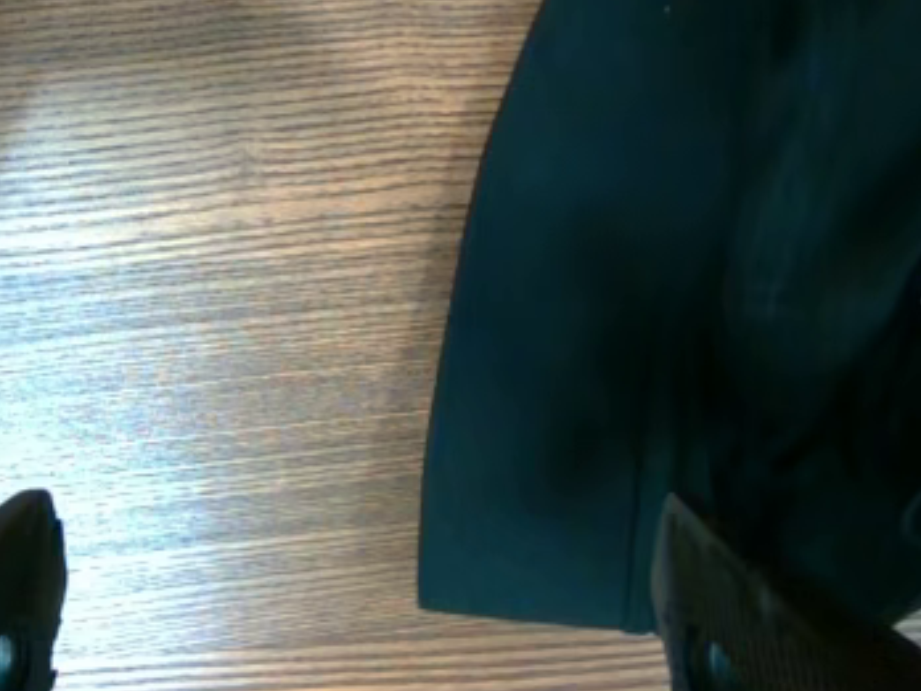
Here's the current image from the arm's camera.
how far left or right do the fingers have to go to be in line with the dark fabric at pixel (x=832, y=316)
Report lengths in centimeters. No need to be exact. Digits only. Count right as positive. +11
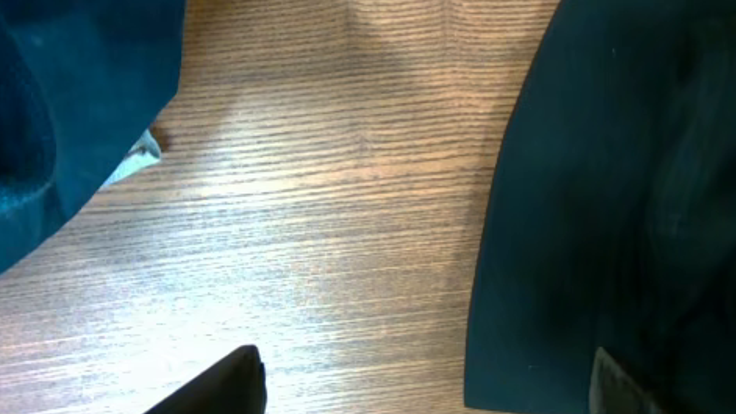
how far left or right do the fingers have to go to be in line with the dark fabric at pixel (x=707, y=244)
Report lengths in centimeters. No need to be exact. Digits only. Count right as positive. +11
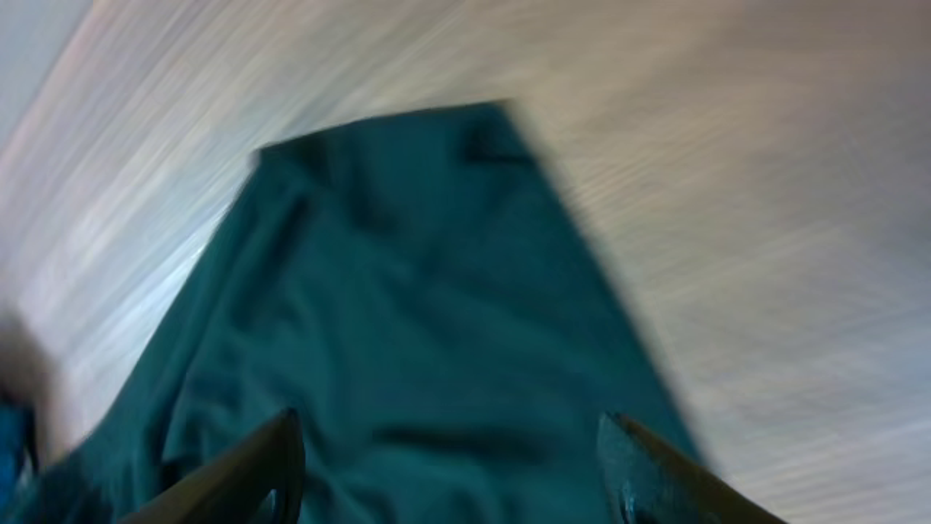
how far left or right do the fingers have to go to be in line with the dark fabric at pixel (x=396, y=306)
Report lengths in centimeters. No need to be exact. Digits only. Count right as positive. -4
